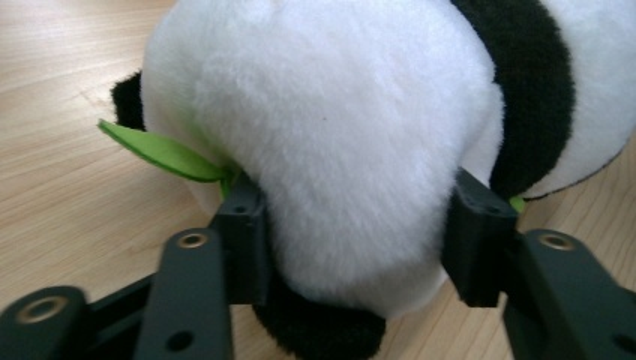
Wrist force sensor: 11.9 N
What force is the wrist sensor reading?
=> The wrist force sensor reads 11.9 N.
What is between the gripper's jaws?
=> A white and black plush toy
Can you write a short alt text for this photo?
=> Two dark gripper jaws are on either side of a fluffy black and white stuffed toy with a green leaf.
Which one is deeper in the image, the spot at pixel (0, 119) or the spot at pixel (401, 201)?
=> the spot at pixel (0, 119)
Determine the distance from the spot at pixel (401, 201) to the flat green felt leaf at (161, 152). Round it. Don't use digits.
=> seven centimetres
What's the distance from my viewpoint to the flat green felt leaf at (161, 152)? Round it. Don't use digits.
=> nine centimetres
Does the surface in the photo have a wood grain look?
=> Yes, the surface has a light wood grain look.
